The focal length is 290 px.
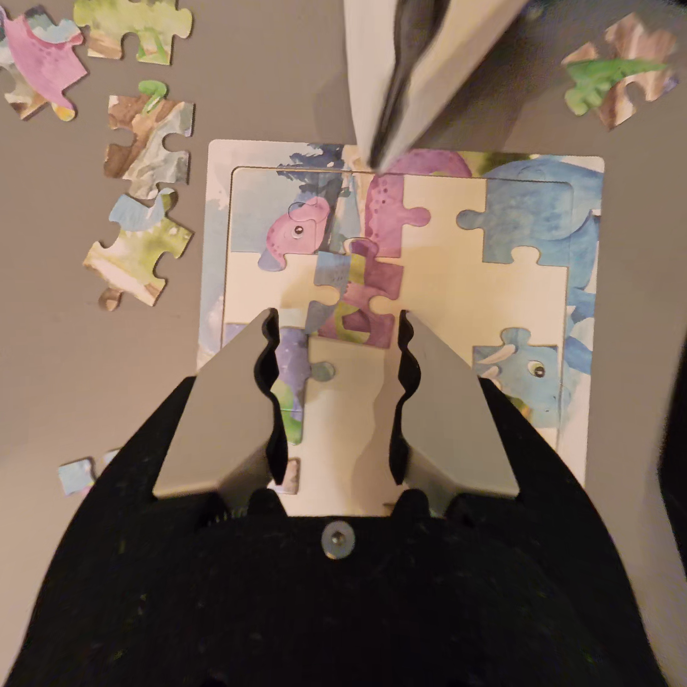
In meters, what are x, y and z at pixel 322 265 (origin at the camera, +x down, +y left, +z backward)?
(-0.043, 0.012, -0.160)

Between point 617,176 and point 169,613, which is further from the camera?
point 617,176

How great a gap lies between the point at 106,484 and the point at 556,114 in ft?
0.81

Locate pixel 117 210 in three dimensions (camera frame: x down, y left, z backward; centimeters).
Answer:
(-7.4, 12.6, -16.1)

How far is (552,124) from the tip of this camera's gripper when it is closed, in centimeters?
15.5

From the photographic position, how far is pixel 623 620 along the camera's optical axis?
45mm

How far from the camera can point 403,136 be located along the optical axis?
0.310ft

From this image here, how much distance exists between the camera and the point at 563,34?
0.16 meters

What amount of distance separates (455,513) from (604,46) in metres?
0.25

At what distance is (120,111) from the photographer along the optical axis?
0.526 feet

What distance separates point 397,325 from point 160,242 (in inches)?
5.49

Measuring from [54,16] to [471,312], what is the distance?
11.26 inches

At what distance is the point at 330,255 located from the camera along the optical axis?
0.524 ft

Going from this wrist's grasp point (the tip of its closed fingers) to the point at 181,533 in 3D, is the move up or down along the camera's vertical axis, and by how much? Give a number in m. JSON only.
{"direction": "down", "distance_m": 0.050}

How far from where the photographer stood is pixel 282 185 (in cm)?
16.0

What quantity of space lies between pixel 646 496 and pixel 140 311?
29.7 cm

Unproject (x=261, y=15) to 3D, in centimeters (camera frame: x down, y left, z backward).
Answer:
(-18.1, 4.5, -15.9)

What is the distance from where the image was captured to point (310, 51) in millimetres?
159

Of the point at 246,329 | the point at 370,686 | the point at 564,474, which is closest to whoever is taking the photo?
the point at 370,686

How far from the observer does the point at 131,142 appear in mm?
162

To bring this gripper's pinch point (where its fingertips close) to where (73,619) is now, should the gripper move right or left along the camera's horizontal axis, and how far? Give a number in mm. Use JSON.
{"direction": "left", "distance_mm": 42}

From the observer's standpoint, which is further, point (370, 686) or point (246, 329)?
point (246, 329)

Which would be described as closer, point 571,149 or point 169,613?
point 169,613

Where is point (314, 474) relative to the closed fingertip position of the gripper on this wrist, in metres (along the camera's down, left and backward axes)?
(0.087, 0.016, -0.007)

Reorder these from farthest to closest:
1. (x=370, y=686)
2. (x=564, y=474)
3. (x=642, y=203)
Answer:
(x=642, y=203)
(x=564, y=474)
(x=370, y=686)

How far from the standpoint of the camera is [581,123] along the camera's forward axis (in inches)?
6.19

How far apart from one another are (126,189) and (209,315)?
0.08 metres
